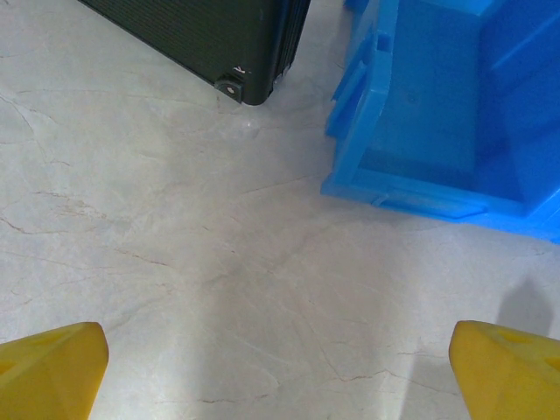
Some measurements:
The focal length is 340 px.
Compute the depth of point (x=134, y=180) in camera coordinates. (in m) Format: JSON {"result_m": 0.266}
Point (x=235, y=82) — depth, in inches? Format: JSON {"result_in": 9.6}
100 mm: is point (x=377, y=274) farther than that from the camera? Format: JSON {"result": true}
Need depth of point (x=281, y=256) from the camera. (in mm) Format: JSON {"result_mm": 268}
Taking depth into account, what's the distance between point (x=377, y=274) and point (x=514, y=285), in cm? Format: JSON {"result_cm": 12.2}
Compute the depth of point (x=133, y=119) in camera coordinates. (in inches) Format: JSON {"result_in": 10.9}
